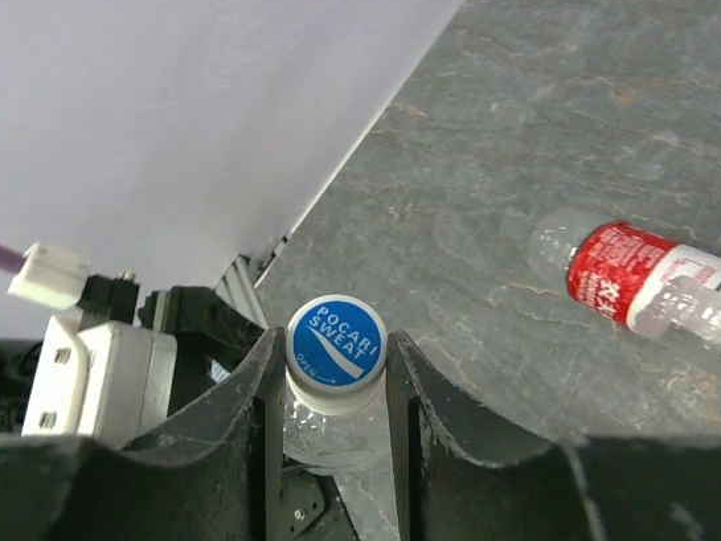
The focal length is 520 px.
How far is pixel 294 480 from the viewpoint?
54.3cm

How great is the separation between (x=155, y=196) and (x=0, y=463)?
697mm

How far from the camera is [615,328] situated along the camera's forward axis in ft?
1.240

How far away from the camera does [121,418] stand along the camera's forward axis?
15.4cm

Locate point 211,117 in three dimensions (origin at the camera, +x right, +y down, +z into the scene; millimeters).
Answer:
(-186, -191, 641)

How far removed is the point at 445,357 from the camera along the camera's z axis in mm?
473

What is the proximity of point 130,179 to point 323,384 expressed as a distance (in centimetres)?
59.7

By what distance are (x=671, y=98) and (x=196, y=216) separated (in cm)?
56.6

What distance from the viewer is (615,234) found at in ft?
1.118

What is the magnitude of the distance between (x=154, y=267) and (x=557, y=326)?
56.4 cm

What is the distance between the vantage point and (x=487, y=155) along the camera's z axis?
0.511m

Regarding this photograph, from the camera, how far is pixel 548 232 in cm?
37.3

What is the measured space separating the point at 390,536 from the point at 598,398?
0.720 ft

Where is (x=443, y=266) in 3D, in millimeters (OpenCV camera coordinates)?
(81, -4, 507)

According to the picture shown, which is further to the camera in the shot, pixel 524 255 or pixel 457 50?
pixel 457 50

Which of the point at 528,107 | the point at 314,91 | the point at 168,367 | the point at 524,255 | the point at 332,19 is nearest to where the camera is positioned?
the point at 168,367

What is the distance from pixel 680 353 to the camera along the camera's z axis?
13.58 inches

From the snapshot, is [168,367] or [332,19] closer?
[168,367]

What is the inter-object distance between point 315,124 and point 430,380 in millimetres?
647

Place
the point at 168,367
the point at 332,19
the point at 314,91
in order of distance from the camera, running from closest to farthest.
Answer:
the point at 168,367
the point at 332,19
the point at 314,91

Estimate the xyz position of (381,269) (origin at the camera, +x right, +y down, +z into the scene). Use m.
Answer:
(0.023, -0.001, 0.564)

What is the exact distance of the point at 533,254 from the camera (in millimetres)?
384
